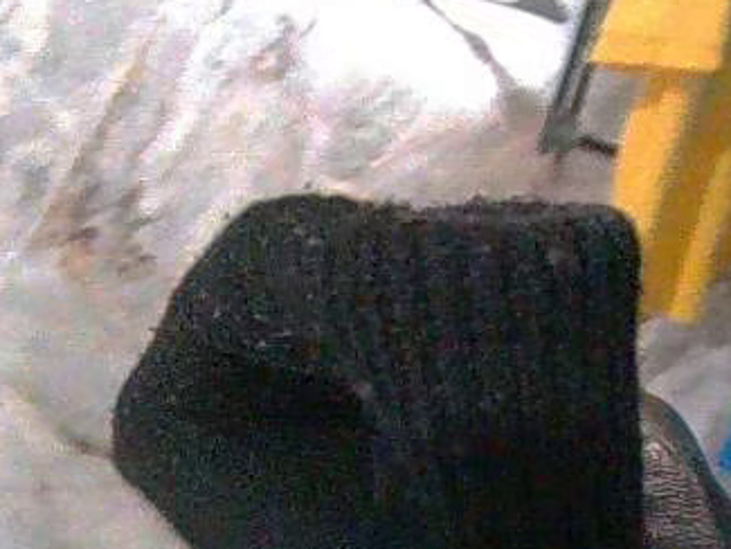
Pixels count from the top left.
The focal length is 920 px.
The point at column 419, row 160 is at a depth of 124.4 cm.
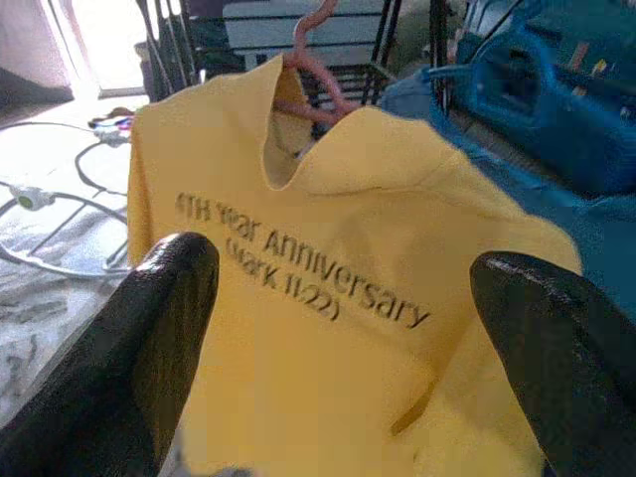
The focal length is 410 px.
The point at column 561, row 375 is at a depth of 6.9 cm.
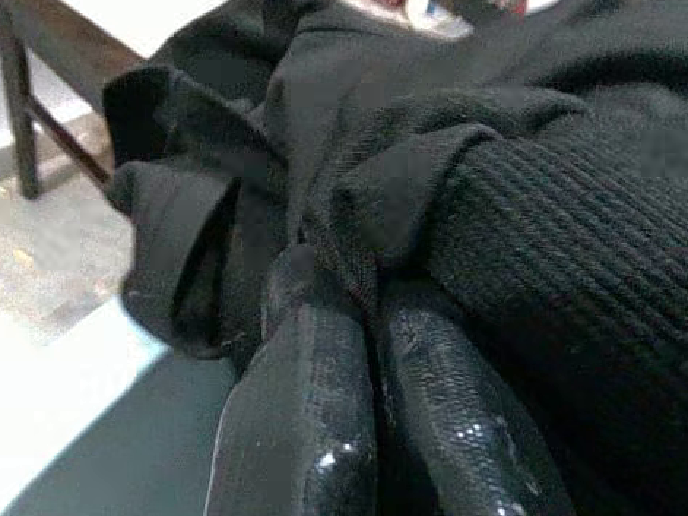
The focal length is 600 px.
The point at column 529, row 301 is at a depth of 6.7 cm.
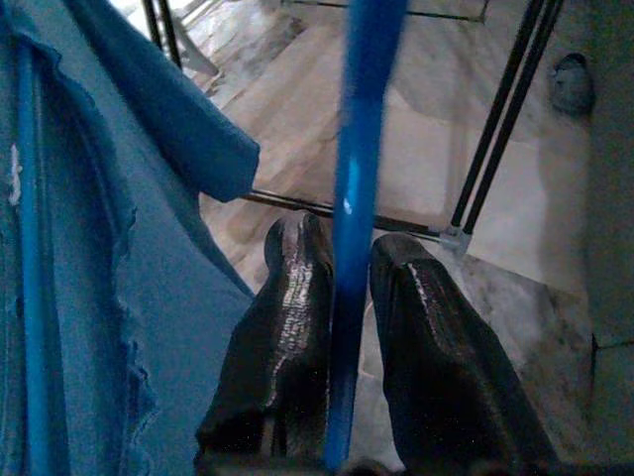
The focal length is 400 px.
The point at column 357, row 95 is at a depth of 7.0 cm.
